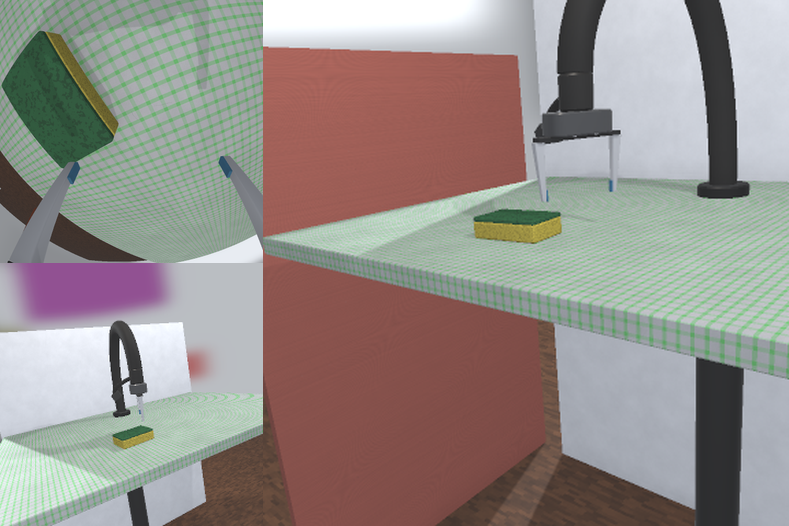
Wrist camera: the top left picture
Robot self-check: advance 0.009 m in gripper direction; still short of the sponge? Write 1 for yes and 0 for no.

1

If the end effector should aim straight at the sponge, what in-plane move is needed (m)?

The offset is 0.068 m left and 0.043 m up.

